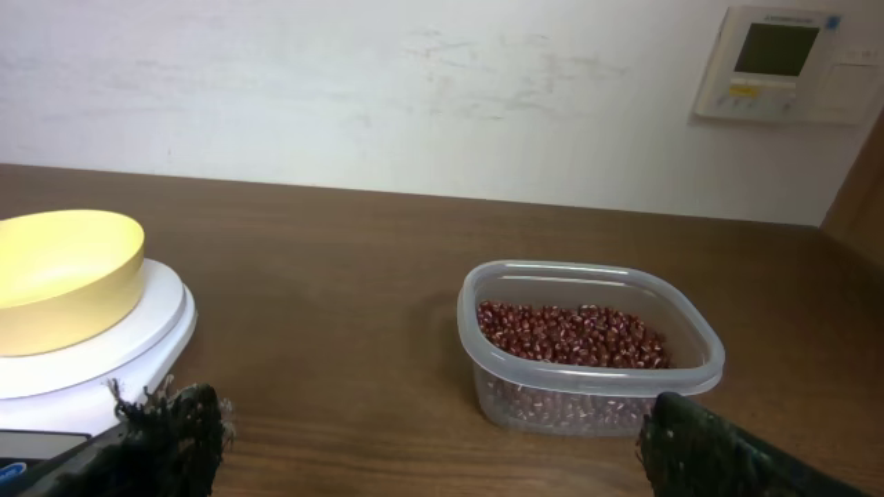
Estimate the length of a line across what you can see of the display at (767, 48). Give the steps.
True span: about 7.7 cm
Edge pixels: (744, 47), (808, 52)
Span in pixels = sqrt((808 - 744)^2 + (52 - 47)^2) = 64 px
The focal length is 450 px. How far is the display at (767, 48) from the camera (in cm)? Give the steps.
Depth = focal length * true span / span in pixels = 450 * 7.7 / 64 = 54.1 cm
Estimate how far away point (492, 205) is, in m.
0.618
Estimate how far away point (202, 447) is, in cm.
8.8
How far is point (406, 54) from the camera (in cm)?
54.1
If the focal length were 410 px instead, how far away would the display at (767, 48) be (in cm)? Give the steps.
Depth = focal length * true span / span in pixels = 410 * 7.7 / 64 = 49.3 cm
